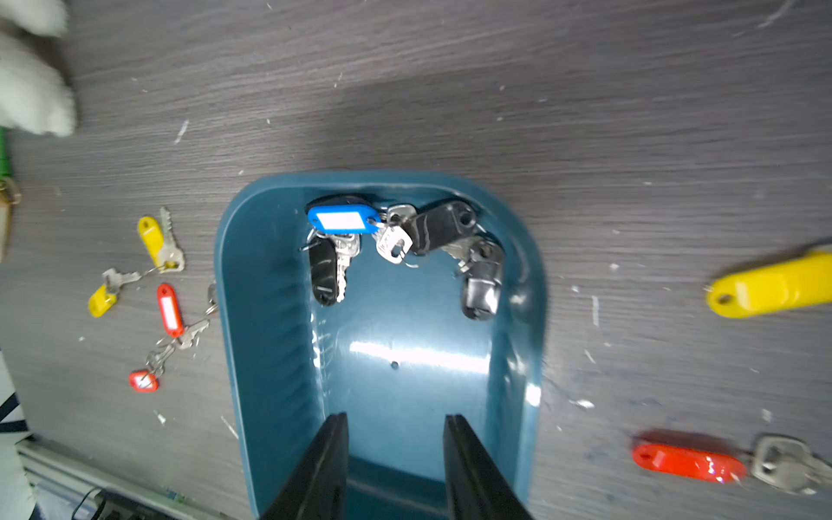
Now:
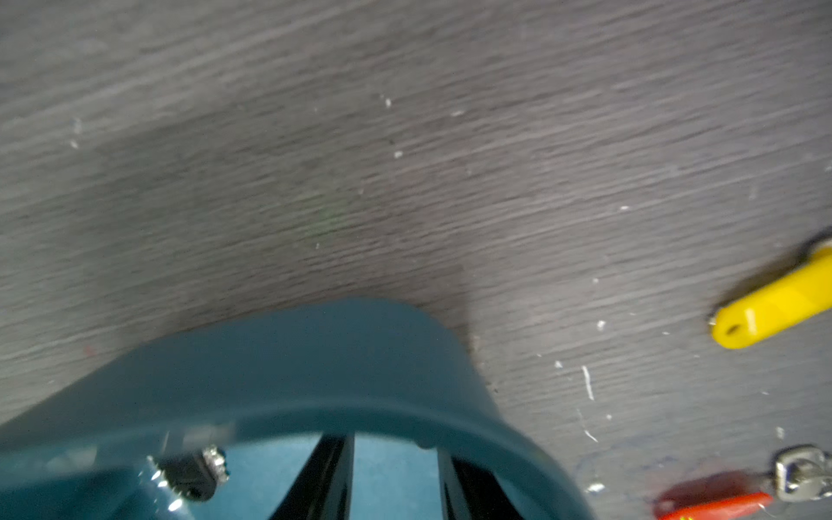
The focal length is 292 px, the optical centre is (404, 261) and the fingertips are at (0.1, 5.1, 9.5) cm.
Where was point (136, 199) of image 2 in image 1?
[353, 119]
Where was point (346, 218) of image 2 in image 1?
[458, 152]
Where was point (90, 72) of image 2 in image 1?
[355, 51]
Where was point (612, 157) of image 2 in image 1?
[644, 146]
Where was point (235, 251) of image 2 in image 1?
[392, 158]
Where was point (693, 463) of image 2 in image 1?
[676, 413]
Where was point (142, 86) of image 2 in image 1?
[376, 60]
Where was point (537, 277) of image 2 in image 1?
[572, 218]
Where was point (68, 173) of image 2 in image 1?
[327, 99]
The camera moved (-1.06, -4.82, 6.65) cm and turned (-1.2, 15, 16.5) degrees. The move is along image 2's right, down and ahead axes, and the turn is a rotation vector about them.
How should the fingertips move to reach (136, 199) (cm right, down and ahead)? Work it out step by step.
Same point in image 1: (353, 119)
Lens distortion: small
Corrected for the turn = (353, 119) rotated by (1.2, -15, -16.5) degrees = (223, 130)
Disparity in x = 223 - 136 = 87 px
Pixels from centre = 223 - 404 = -181 px
Depth = (focal length × move right - pixels from centre × move ahead) / disparity = (292 × (-1.06) - (-181) × 6.65) / 87 = (-309.52 - (-1203.65)) / 87 = 894.13 / 87 = 10.3 cm
Right of the camera ≈ -9.5 cm
Down from the camera ≈ -2.0 cm
From the fingertips = (right, down, depth) - fingertips = (-9.5, -2.0, 10.3) - (0.1, 5.1, 9.5) = (-9.6, -7.1, 0.8) cm
Would closing now pinch that exact spot? no
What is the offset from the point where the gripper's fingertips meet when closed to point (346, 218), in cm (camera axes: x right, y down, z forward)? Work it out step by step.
Same point in image 1: (458, 152)
Lens distortion: small, but non-square pixels can throw off triangulation
Depth ≈ 9.8 cm
Right of the camera ≈ -2.0 cm
Down from the camera ≈ -1.3 cm
From the fingertips = (right, down, depth) - fingertips = (-2.0, -1.3, 9.8) - (0.1, 5.1, 9.5) = (-2.1, -6.4, 0.3) cm
Would closing now pinch that exact spot? no
